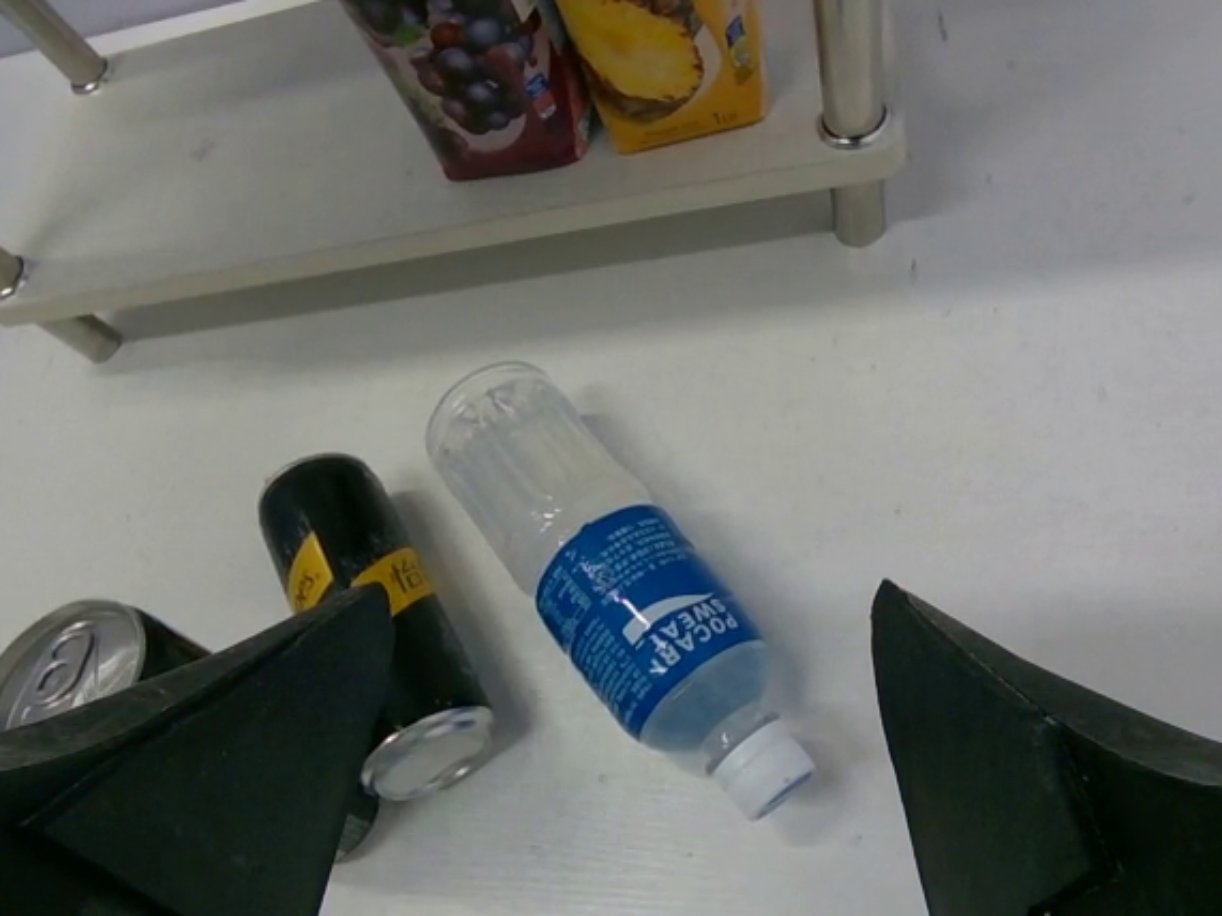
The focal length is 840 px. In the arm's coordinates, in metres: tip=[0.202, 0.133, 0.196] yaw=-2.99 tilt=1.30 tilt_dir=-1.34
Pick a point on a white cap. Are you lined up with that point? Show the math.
White cap: pixel (765, 767)
Going straight down, the gripper lands at: (764, 732)
Error right in the image ≈ 0.000 m
Error up in the image ≈ -0.011 m
Image right, in the arm's axes = (cos(yaw), sin(yaw)) = (cos(-2.99), sin(-2.99)) = (-0.989, -0.151)
Image up, in the arm's axes = (-sin(yaw), cos(yaw)) = (0.151, -0.989)
Move = error right × image right + error up × image up = 0.000 × (-0.989, -0.151) + (-0.011) × (0.151, -0.989) = (-0.002, 0.011) m
Goal = tip + move = (0.202, 0.133) + (-0.002, 0.011) = (0.200, 0.144) m
Distance to move = √((-0.002)² + 0.011²) = 0.011 m
Lined up (within 0.02 m)? 0.011 < 0.02, so yes
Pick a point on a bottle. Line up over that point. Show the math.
Bottle: pixel (662, 638)
Going straight down, the gripper lands at: (764, 732)
Error right in the image ≈ -0.030 m
Error up in the image ≈ 0.029 m
Image right, in the arm's axes = (cos(yaw), sin(yaw)) = (cos(-2.99), sin(-2.99)) = (-0.989, -0.151)
Image up, in the arm's axes = (-sin(yaw), cos(yaw)) = (0.151, -0.989)
Move = error right × image right + error up × image up = -0.030 × (-0.989, -0.151) + 0.029 × (0.151, -0.989) = (0.034, -0.024) m
Goal = tip + move = (0.202, 0.133) + (0.034, -0.024) = (0.236, 0.109) m
Distance to move = √(0.034² + (-0.024)²) = 0.042 m
Lined up before moving (within 0.02 m)? 0.042 ≥ 0.02, so no
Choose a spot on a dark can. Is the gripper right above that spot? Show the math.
Dark can: pixel (332, 529)
Going straight down, the gripper lands at: (764, 732)
Error right in the image ≈ -0.175 m
Error up in the image ≈ 0.086 m
Image right, in the arm's axes = (cos(yaw), sin(yaw)) = (cos(-2.99), sin(-2.99)) = (-0.989, -0.151)
Image up, in the arm's axes = (-sin(yaw), cos(yaw)) = (0.151, -0.989)
Move = error right × image right + error up × image up = -0.175 × (-0.989, -0.151) + 0.086 × (0.151, -0.989) = (0.186, -0.059) m
Goal = tip + move = (0.202, 0.133) + (0.186, -0.059) = (0.388, 0.074) m
Distance to move = √(0.186² + (-0.059)²) = 0.195 m
Lined up (within 0.02 m)? 0.195 ≥ 0.02, so no
